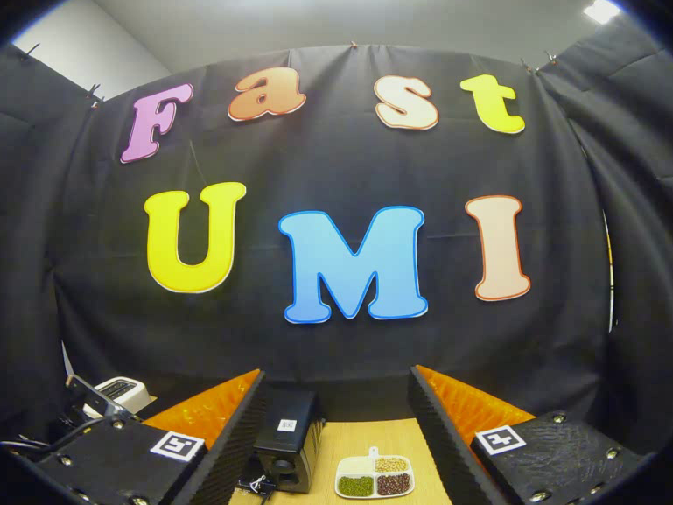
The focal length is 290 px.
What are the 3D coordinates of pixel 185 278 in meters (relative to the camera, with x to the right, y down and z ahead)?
(-0.393, 0.076, 0.646)

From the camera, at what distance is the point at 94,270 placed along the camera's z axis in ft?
1.924

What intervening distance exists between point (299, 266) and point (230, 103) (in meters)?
0.614

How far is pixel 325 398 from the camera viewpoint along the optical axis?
628mm

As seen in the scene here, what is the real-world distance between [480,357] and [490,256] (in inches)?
11.63

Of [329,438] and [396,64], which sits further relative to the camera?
[396,64]

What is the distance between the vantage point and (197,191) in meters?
0.674

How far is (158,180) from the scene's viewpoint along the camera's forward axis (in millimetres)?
674

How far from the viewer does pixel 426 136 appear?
65.8 cm

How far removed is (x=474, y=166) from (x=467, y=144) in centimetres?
7.7

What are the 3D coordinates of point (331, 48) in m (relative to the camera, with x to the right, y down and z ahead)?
(-0.013, -0.815, 0.727)

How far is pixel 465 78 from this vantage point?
676mm

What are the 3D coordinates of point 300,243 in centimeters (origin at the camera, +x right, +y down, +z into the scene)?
(-8.4, -2.3, 64.8)

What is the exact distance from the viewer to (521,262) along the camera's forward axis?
0.607 m

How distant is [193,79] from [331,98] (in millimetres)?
532

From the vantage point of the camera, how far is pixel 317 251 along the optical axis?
644 mm

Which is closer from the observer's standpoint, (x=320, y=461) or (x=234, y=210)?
(x=320, y=461)

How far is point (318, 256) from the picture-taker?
64.3cm

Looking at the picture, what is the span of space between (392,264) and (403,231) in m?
0.091

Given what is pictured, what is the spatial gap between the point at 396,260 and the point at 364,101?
20.03 inches
